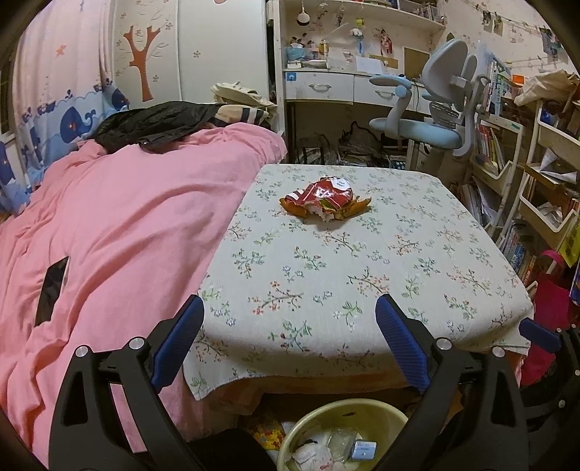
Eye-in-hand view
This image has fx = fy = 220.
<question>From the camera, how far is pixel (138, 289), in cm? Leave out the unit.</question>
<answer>20.0</answer>
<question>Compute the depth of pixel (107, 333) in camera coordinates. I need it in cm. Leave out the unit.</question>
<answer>15.1</answer>
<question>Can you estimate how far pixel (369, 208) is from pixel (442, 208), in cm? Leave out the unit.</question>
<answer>17.8</answer>
